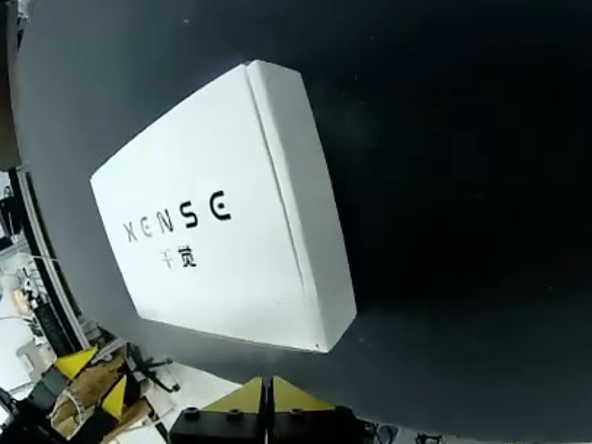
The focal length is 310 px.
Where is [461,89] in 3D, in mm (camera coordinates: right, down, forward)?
(71, -59, 109)

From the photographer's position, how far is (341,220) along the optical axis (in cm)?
15.9

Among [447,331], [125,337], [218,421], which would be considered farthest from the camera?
[125,337]

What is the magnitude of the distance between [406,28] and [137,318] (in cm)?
41.0

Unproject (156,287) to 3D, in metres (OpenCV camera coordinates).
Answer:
(-0.102, 0.046, 0.203)

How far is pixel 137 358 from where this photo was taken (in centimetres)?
222.9

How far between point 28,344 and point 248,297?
3.549 metres

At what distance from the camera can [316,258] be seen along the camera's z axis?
135 millimetres

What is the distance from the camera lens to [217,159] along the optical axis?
13.4 centimetres

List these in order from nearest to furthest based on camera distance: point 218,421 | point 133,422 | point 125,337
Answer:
point 218,421 < point 125,337 < point 133,422

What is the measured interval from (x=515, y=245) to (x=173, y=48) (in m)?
0.237

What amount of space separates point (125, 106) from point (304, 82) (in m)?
0.179

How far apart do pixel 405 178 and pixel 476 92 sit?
2.12 inches

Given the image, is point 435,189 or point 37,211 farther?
point 37,211

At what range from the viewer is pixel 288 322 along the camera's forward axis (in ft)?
0.466

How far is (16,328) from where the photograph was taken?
6.817 feet

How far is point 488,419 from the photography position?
134 millimetres

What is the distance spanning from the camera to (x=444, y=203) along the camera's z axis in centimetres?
12.8

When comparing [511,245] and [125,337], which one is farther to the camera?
[125,337]

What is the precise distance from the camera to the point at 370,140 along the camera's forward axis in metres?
0.139

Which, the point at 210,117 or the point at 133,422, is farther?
the point at 133,422

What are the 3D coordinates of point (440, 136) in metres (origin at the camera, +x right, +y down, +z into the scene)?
(0.063, -0.040, 0.121)

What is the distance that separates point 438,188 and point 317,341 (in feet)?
0.298
